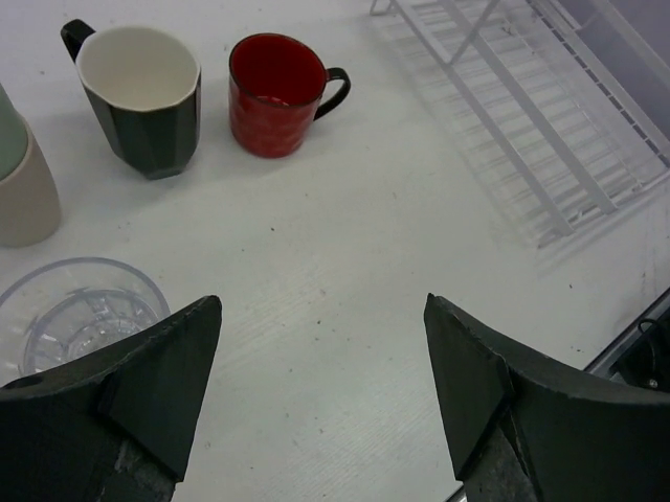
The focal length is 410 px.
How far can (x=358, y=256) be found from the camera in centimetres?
41.6

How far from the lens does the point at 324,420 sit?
347mm

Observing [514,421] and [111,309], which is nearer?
[514,421]

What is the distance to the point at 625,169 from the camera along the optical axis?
595 mm

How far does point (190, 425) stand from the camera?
124 millimetres

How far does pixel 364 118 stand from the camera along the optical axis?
488 mm

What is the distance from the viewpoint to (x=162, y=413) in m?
0.104

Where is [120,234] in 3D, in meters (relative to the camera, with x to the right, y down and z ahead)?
(-0.194, -0.017, 0.357)

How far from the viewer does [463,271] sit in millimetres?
446

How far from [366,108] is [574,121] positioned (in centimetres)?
33.7

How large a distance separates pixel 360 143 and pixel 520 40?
38.1 centimetres

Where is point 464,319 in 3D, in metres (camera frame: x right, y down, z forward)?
(0.036, 0.019, 0.119)

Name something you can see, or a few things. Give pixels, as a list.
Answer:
- clear glass (73, 315)

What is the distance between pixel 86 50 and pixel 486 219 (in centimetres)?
41.7

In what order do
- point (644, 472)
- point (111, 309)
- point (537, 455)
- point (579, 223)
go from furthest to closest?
point (579, 223) → point (111, 309) → point (537, 455) → point (644, 472)

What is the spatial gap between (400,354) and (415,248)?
11.5cm

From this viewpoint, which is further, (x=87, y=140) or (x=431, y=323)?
(x=87, y=140)

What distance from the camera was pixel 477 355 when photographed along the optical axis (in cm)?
10.1
